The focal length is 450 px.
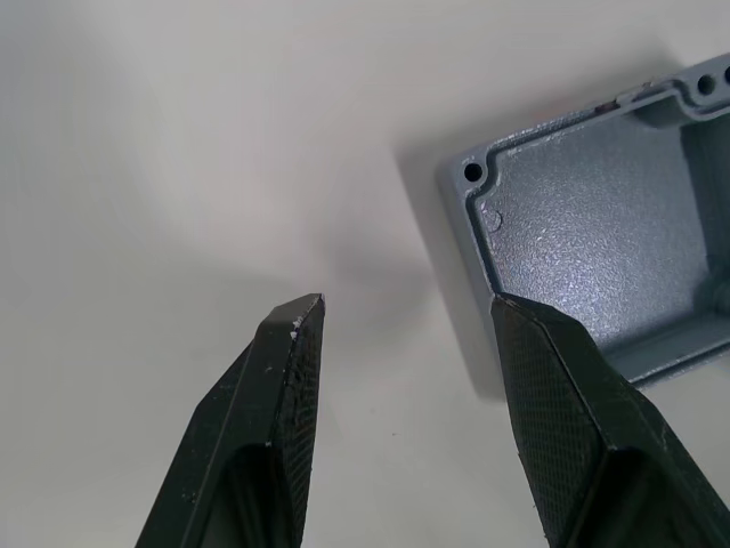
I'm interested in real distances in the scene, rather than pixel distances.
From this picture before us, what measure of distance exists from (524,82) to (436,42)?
24mm

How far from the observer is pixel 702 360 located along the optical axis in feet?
0.362

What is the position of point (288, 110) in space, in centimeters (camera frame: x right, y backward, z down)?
(-1.8, -10.8, -3.9)

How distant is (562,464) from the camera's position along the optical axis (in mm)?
64

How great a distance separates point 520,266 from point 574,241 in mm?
15

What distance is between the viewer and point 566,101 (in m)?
0.113

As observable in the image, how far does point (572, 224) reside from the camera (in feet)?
0.378

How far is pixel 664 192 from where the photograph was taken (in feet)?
0.369

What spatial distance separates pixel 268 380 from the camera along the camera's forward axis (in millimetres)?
65

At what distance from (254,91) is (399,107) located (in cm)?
3.5

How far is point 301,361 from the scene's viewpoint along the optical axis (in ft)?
0.244

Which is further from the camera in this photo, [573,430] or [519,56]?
[519,56]

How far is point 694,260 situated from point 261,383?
4.60 inches

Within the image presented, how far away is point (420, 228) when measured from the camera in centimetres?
11.4

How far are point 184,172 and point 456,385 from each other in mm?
87

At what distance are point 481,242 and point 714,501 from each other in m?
0.067

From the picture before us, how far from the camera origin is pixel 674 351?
113 mm

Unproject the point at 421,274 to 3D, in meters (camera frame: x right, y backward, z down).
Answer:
(0.015, -0.115, 0.001)

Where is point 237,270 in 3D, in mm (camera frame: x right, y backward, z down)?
(-31, -112, 0)

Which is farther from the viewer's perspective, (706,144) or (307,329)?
(706,144)

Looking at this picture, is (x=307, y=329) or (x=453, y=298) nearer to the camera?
(x=307, y=329)
